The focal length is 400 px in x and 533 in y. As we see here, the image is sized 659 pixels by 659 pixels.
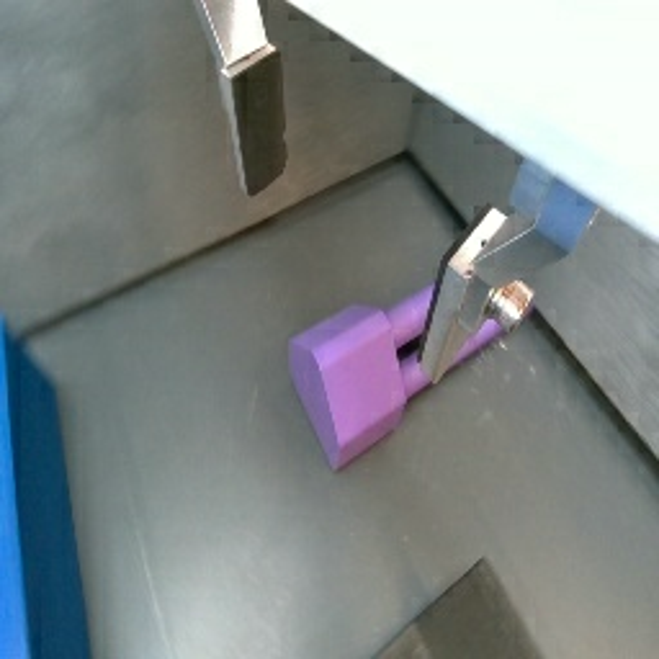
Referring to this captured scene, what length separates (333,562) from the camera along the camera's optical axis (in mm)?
196

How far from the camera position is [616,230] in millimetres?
232

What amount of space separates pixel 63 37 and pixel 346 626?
27.7 cm

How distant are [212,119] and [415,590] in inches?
9.33

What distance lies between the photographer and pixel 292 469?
21.5cm

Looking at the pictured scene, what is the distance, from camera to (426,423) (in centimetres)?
22.9

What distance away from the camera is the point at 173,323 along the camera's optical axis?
0.252m

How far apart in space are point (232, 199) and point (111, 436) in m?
0.134

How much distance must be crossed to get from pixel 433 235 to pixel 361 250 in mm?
55

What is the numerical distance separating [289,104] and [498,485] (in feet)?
0.729

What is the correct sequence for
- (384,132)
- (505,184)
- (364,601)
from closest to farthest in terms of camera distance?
(364,601)
(505,184)
(384,132)

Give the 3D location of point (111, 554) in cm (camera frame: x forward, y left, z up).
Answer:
(19.4, 10.2, -8.2)

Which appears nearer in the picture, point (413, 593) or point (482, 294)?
point (482, 294)

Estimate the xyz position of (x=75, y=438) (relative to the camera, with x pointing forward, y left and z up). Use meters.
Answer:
(0.218, 0.135, -0.045)

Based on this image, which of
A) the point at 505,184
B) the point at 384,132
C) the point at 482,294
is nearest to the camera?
the point at 482,294

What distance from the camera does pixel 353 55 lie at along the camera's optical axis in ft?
0.939

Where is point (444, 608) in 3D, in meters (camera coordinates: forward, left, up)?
(0.172, -0.053, -0.090)

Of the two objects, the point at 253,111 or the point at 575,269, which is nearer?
the point at 253,111

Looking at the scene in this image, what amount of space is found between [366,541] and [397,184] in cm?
20.3

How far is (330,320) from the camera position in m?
0.217

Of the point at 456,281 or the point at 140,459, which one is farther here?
the point at 140,459

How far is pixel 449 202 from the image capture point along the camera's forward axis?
298 millimetres

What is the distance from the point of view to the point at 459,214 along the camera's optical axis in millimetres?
293
